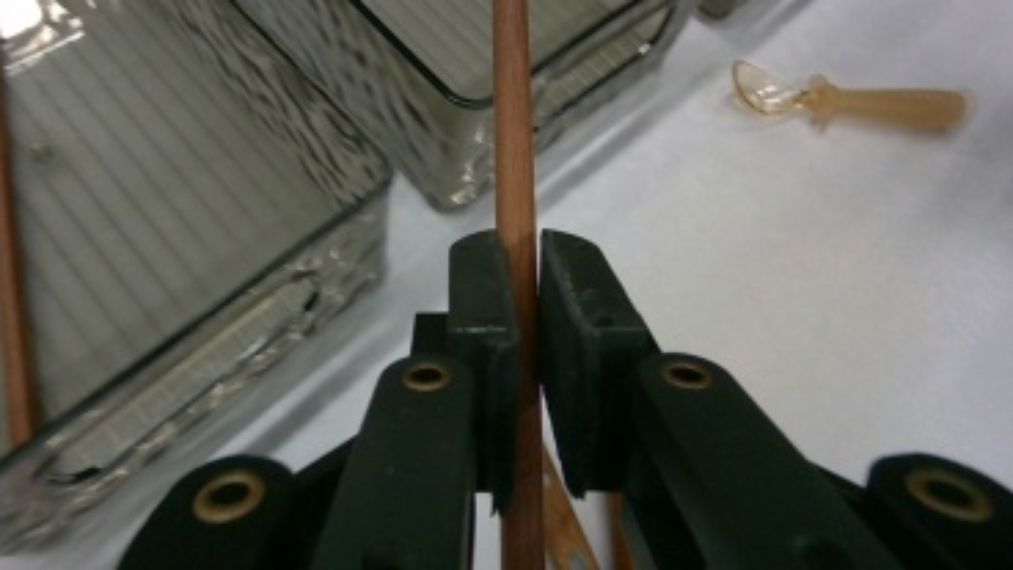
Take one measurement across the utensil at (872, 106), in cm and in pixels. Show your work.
Physical span ≈ 11.1 cm
Edge pixels: (736, 86), (959, 119)
Span in the image = √((959 - 736)² + (119 - 86)²) = 225 px
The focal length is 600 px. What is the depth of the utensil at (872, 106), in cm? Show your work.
Distance = focal length · physical span / span in the image = 600 · 11.1 / 225 = 29.6 cm
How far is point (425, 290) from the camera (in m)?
0.235
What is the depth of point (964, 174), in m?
0.296
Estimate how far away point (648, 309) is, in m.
0.243
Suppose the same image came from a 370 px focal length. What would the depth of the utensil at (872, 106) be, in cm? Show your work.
Distance = focal length · physical span / span in the image = 370 · 11.1 / 225 = 18.3 cm
